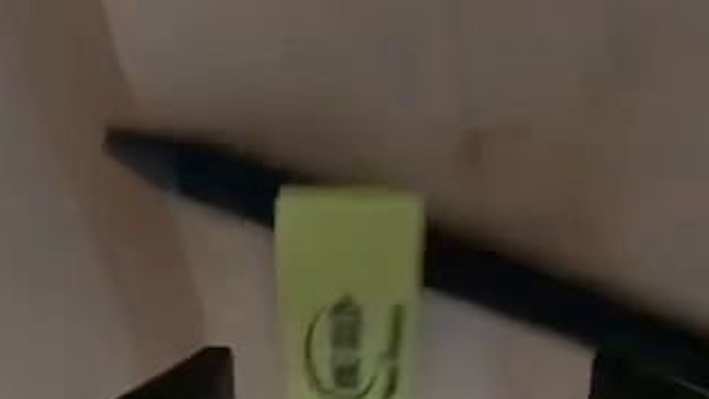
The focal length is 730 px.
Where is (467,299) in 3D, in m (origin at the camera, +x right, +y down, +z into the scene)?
(0.019, 0.017, 0.124)

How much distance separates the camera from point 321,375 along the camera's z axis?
0.121 meters

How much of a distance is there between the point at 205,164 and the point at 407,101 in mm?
33

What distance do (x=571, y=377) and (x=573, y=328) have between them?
13 mm

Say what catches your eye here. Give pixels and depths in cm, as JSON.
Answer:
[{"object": "black pen", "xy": [535, 294], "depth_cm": 12.4}, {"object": "yellow eraser", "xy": [351, 314], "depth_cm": 11.6}]

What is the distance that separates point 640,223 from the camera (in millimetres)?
123

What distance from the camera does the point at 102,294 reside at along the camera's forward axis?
125 millimetres

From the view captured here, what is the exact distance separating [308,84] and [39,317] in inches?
2.48

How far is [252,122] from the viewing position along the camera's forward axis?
0.116 meters

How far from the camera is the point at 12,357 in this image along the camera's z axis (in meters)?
0.129

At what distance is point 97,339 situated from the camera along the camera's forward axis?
0.128 meters

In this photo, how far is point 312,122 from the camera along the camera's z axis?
0.116 meters

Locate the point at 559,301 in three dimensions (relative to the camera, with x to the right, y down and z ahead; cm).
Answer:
(3.6, 1.8, 12.5)

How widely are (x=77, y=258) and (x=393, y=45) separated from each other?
6.4 centimetres

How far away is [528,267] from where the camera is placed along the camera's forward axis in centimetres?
12.4
